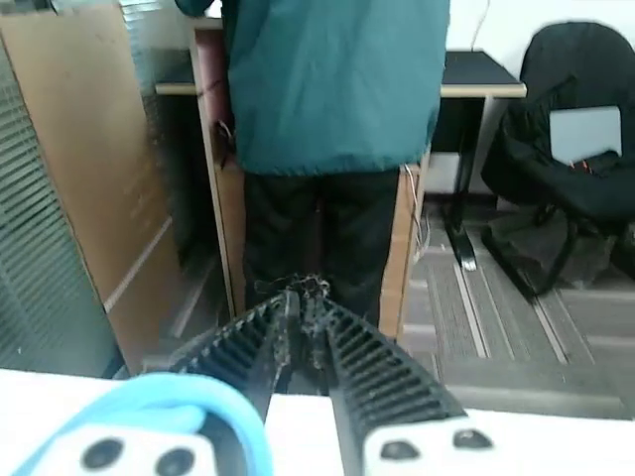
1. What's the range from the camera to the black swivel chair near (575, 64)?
From where the picture was taken, the black swivel chair near (575, 64) is about 167 centimetres away.
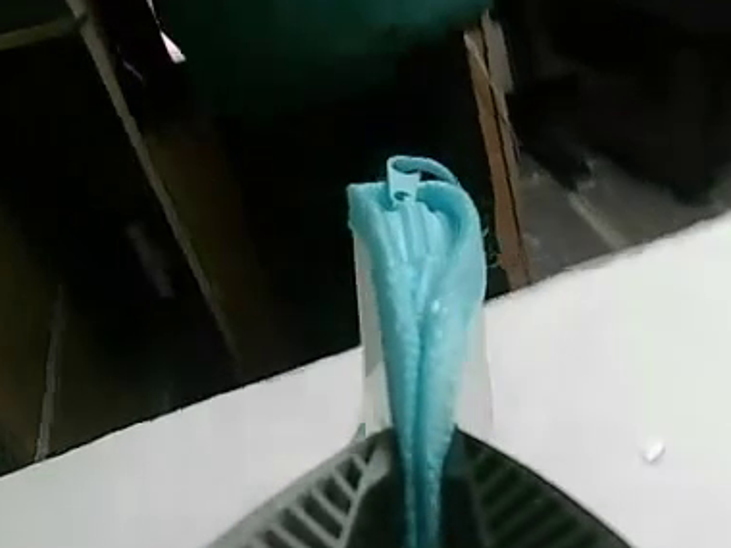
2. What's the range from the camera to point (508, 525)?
From where the picture was taken, point (508, 525) is about 10 centimetres away.
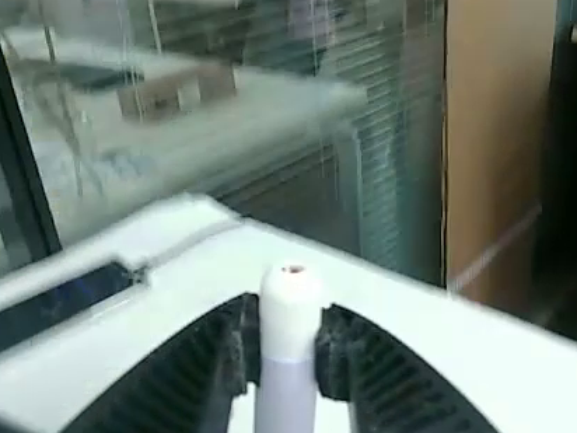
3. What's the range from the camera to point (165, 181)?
From where the picture was taken, point (165, 181) is about 98 centimetres away.
